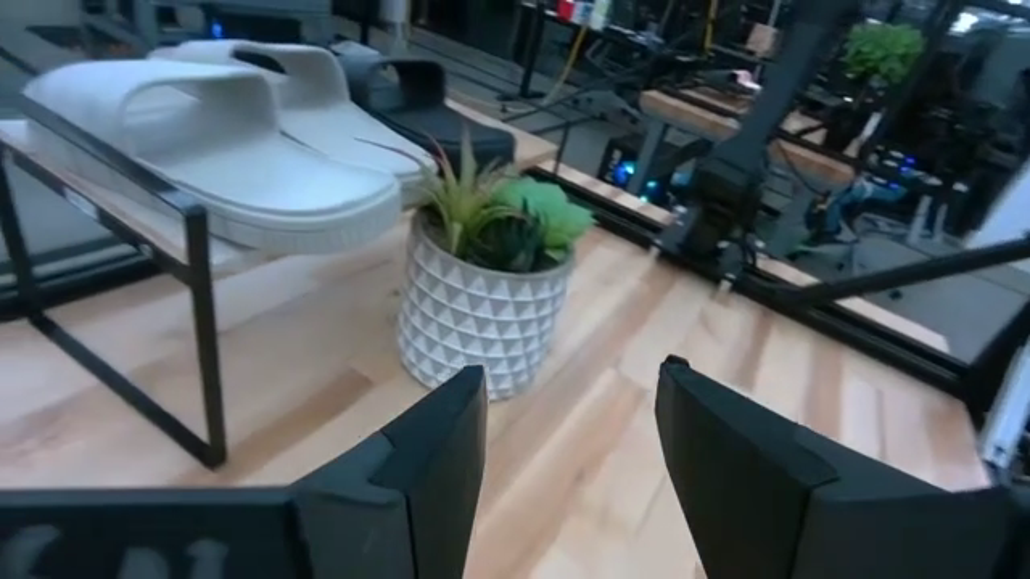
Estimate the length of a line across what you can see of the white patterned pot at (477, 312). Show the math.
True size ≈ 12.4 cm
Edges: (402, 295), (551, 338)
Size in the image = √((551 − 402)² + (338 − 295)²) = 155 px
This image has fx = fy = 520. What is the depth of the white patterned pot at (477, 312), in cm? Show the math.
Distance = focal length × true size / size in the image = 520 × 12.4 / 155 = 41.6 cm
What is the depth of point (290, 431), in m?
0.363
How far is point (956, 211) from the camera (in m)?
2.410
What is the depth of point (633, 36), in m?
3.973
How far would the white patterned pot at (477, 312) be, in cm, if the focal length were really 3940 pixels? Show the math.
Distance = focal length × true size / size in the image = 3940 × 12.4 / 155 = 315.2 cm
